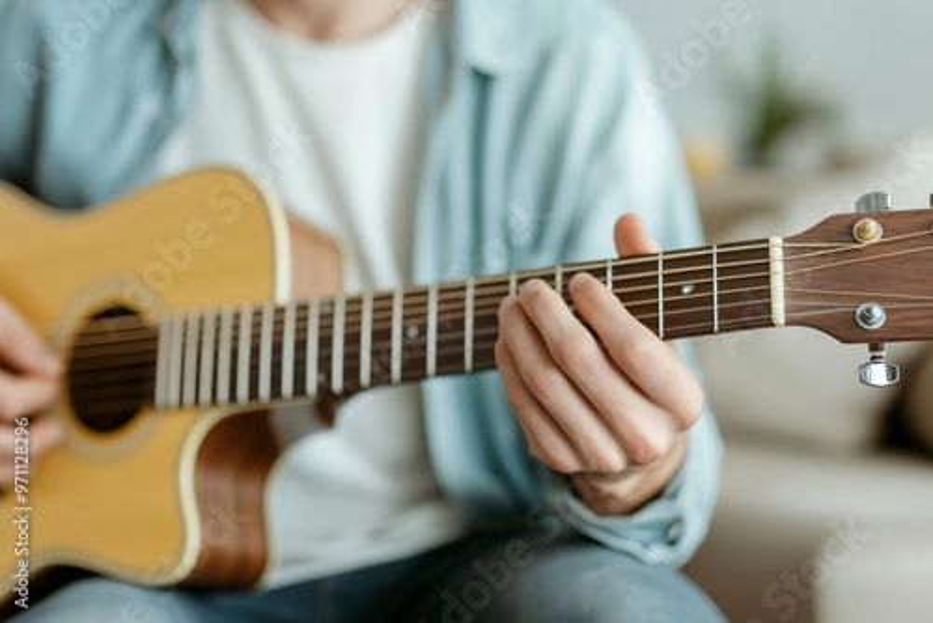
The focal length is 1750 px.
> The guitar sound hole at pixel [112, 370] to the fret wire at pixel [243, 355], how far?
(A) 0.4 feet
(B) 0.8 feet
A
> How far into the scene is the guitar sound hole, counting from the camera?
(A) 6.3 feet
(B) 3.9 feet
B
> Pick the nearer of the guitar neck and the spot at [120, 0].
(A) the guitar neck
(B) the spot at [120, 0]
A
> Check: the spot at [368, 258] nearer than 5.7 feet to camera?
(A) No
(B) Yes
B
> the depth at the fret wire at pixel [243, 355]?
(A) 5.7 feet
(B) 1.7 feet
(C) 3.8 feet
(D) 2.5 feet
C
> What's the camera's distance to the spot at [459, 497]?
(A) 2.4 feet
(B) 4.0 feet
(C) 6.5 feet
B
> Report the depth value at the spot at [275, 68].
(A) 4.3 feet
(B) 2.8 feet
A
